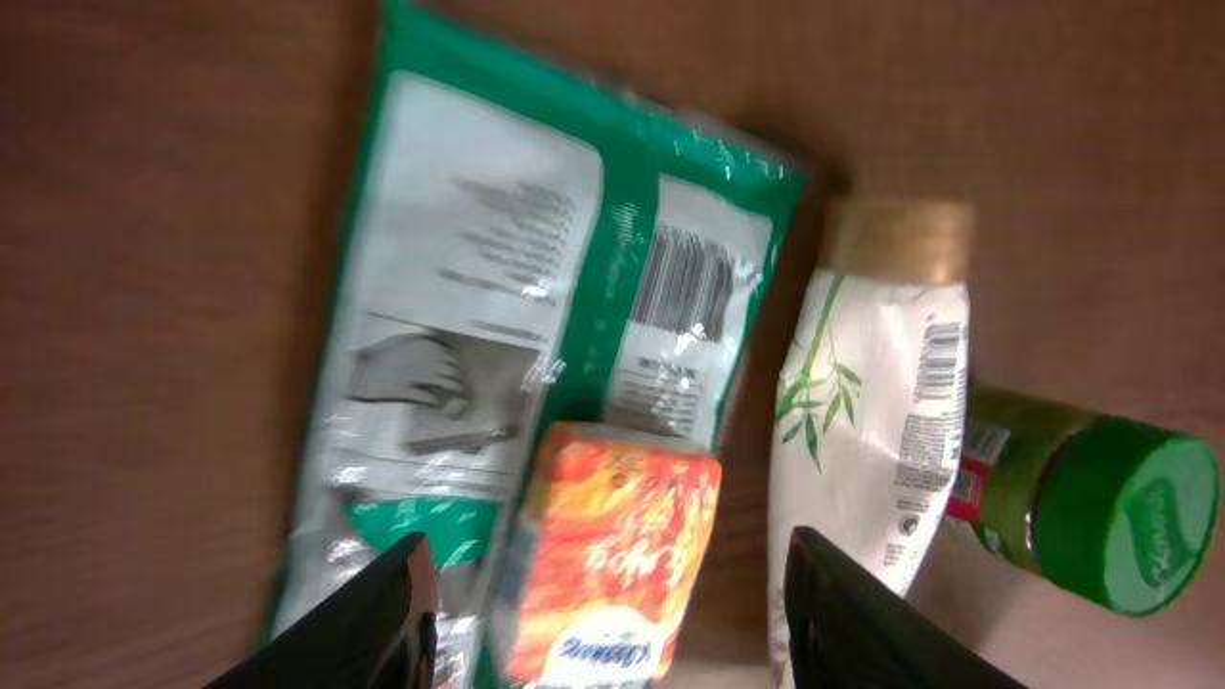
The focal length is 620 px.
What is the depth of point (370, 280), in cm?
16.6
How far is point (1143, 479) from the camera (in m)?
0.20
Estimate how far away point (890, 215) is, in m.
0.20
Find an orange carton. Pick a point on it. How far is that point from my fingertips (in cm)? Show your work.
Where the fingertips would meet: pixel (608, 565), depth ≈ 9.5 cm
Orange carton: pixel (609, 538), depth ≈ 17.9 cm
Forward = object depth - fingertip depth = 17.9 - 9.5 = 8.4 cm
Right of the fingertips ≈ -0.1 cm
Down from the fingertips ≈ 2.2 cm
Straight-line distance = sqrt(forward^2 + right^2 + down^2) = sqrt(8.4^2 + (-0.1)^2 + 2.2^2) = 8.7 cm
